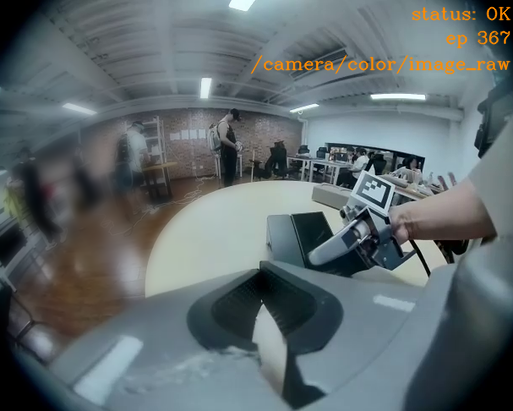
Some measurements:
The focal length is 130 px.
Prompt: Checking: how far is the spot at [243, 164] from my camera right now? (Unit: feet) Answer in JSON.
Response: {"estimate_ft": 15}

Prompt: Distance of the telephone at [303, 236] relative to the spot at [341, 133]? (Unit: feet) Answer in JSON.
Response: {"estimate_ft": 17}

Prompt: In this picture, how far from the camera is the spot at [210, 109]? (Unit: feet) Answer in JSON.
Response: {"estimate_ft": 11}

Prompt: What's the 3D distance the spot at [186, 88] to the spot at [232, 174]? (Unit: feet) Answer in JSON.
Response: {"estimate_ft": 11}

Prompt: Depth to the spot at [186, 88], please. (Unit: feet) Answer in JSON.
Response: {"estimate_ft": 9}

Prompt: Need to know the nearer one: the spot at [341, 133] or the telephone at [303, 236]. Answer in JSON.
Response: {"estimate": "telephone at [303, 236]"}

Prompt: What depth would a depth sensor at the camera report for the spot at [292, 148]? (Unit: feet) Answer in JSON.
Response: {"estimate_ft": 18}

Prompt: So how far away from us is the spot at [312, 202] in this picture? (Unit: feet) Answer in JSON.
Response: {"estimate_ft": 2}

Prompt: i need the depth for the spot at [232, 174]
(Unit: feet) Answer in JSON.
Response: {"estimate_ft": 8}

